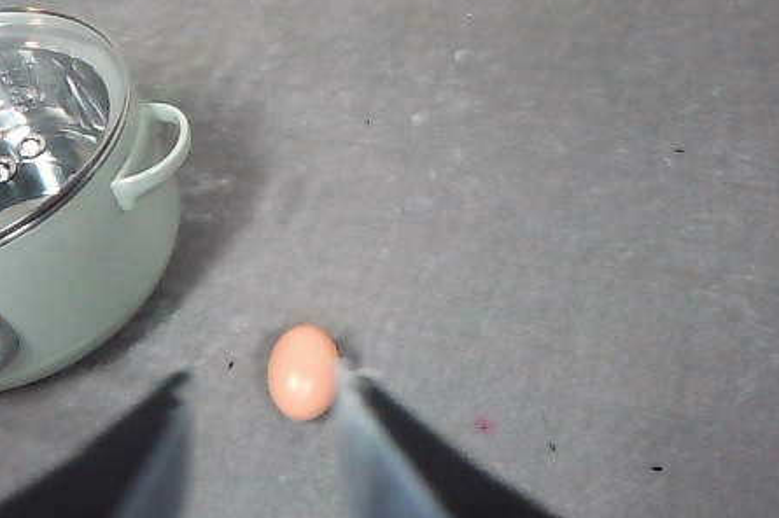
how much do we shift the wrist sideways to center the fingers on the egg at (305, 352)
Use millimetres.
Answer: Right by 15 mm.
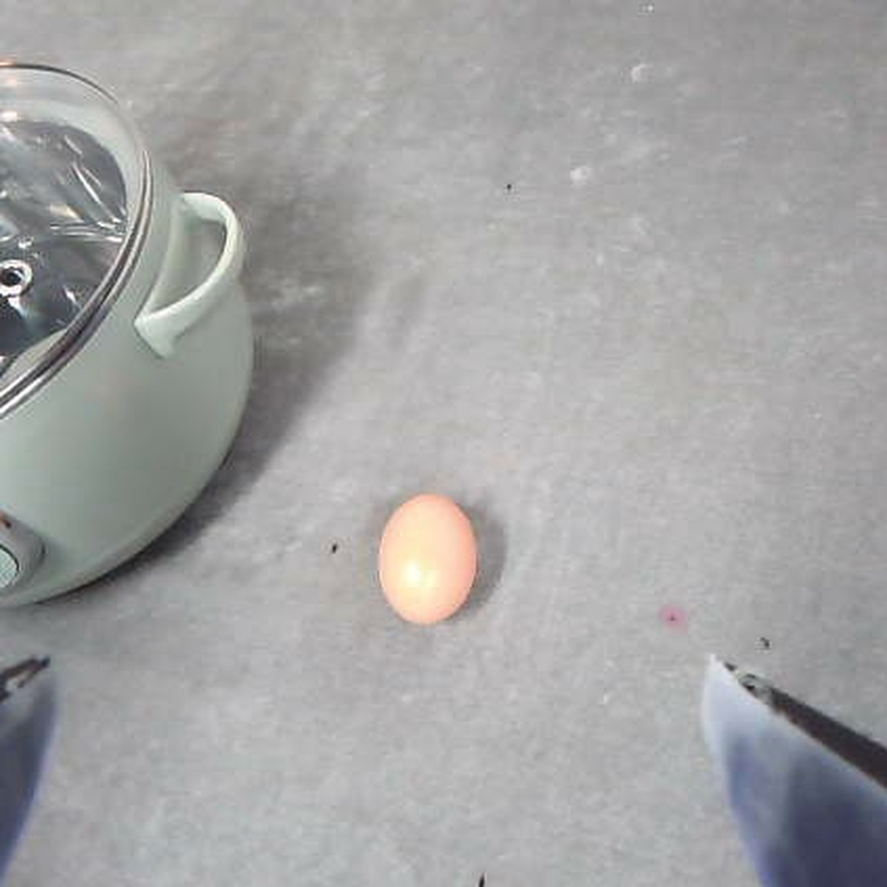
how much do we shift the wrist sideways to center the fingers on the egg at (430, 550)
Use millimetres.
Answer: Right by 12 mm.
